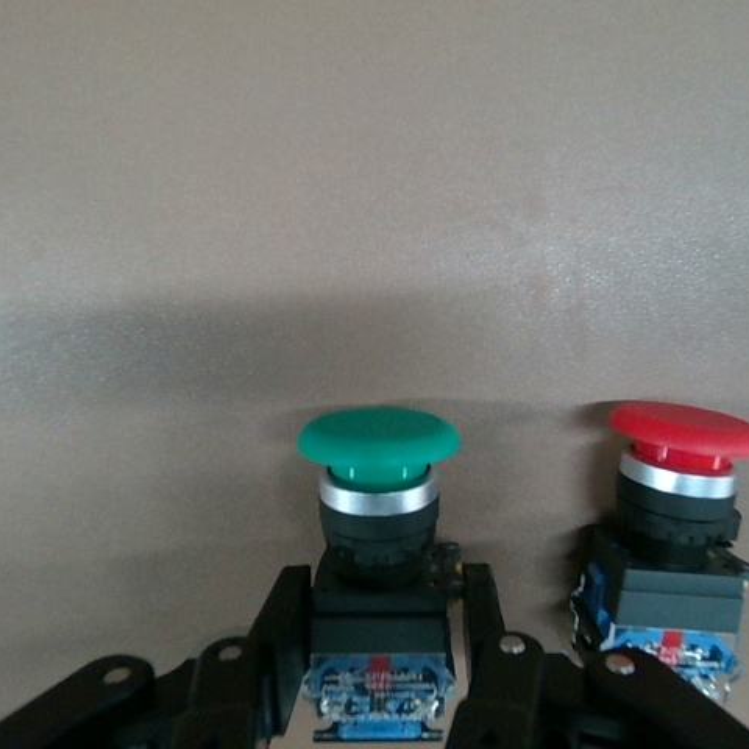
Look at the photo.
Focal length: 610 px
Query: Should a person facing the camera turn left to look at the red-capped button seen at (676, 437)?
Result: yes
Query: Which direction, left or right, is a sideways-moving arm going if it passes over the red-capped button seen at (676, 437) before the green button seen at (378, 448)?
Result: left
